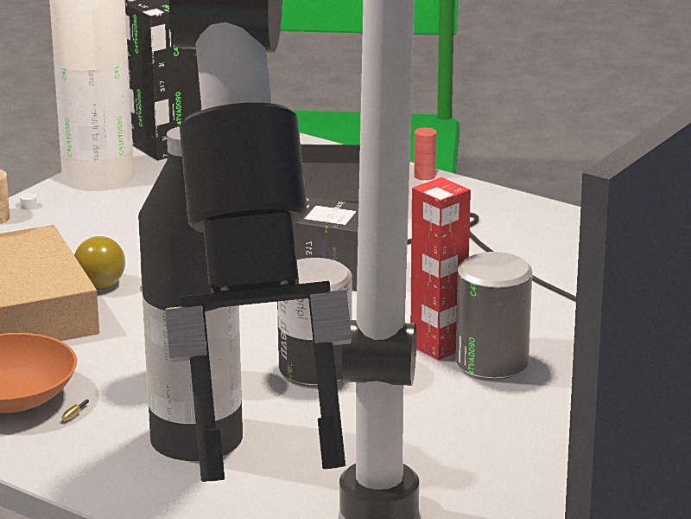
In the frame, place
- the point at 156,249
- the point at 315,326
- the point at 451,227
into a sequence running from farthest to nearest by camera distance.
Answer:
the point at 451,227 > the point at 156,249 > the point at 315,326

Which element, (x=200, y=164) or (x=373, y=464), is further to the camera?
(x=373, y=464)

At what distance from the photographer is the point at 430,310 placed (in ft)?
6.69

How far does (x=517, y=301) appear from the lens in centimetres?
198.2

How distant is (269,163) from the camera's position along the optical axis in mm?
1155

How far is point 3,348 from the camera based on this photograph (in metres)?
2.03

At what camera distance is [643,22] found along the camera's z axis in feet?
18.84

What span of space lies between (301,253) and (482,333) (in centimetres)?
28.5

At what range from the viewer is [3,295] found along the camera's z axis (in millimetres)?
2075

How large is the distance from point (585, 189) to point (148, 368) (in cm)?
63.9

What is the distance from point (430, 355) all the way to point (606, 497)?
607 mm

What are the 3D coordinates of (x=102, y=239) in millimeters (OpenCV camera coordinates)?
(-263, -22, 2185)

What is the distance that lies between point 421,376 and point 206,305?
87.4 centimetres

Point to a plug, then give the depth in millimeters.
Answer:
[73, 411], 1949 millimeters

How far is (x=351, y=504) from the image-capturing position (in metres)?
1.77

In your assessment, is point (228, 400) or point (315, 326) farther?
point (228, 400)

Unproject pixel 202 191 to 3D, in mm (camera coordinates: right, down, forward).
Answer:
(-82, -39, 1158)

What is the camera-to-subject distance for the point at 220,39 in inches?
46.49
